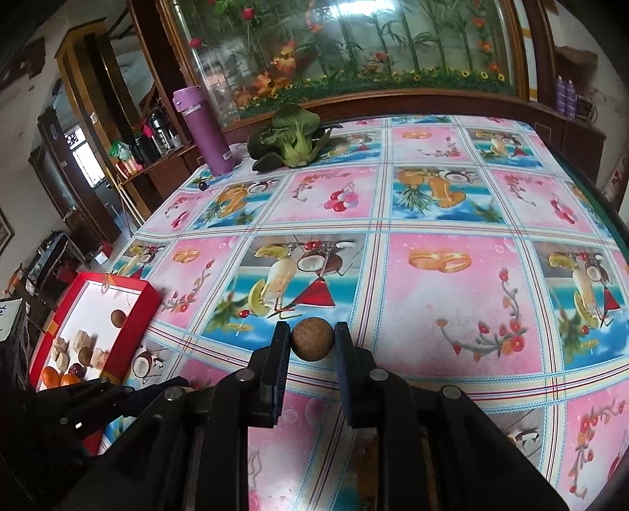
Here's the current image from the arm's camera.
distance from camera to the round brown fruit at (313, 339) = 110 millimetres
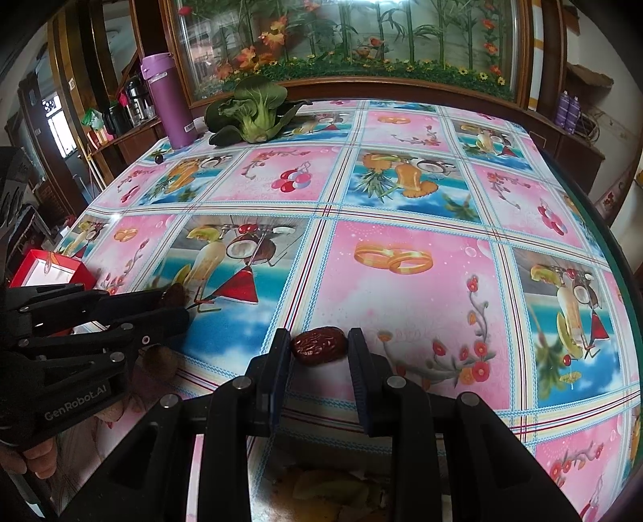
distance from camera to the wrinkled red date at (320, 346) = 115 millimetres
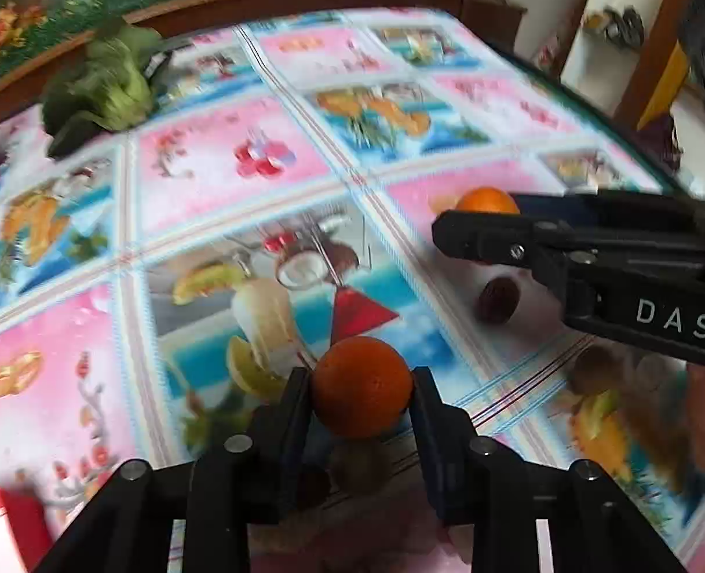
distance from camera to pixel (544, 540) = 102 millimetres
